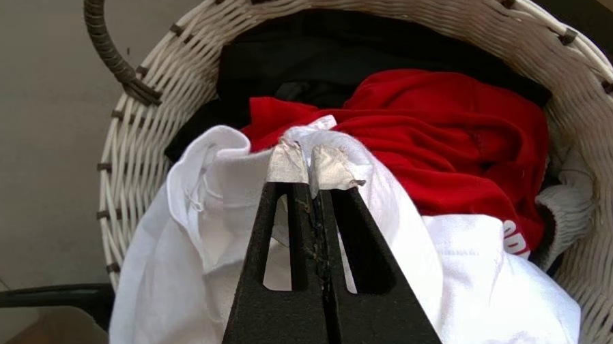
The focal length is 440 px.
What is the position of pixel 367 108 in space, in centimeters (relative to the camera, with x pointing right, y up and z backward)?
(4.2, 4.4, -31.3)

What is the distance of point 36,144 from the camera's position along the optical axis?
67.2cm

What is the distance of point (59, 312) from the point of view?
0.413 meters

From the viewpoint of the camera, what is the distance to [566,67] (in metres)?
0.290

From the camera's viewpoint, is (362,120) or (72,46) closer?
(362,120)

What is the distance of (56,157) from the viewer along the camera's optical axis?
0.667 m

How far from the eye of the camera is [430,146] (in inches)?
11.93

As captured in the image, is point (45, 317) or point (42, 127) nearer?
point (45, 317)

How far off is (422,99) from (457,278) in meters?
0.132

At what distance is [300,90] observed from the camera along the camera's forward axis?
32.6 cm

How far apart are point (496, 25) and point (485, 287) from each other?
0.577ft

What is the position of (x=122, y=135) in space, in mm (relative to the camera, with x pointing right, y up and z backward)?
(-141, 28, -326)

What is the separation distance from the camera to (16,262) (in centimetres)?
68.8

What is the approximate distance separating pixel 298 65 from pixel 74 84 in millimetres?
482

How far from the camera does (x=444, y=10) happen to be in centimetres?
32.4

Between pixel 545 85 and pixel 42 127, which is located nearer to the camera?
pixel 545 85

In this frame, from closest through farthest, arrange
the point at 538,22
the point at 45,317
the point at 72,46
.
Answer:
the point at 538,22
the point at 45,317
the point at 72,46

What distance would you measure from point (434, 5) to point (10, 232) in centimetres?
72.1

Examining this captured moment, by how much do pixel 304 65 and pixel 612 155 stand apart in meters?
0.212

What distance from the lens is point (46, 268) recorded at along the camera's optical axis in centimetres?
68.1

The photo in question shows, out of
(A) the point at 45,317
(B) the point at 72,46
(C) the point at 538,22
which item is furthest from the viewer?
(B) the point at 72,46

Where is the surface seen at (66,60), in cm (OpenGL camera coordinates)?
(-37.5, 17.5, -65.6)

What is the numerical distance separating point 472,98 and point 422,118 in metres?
0.041
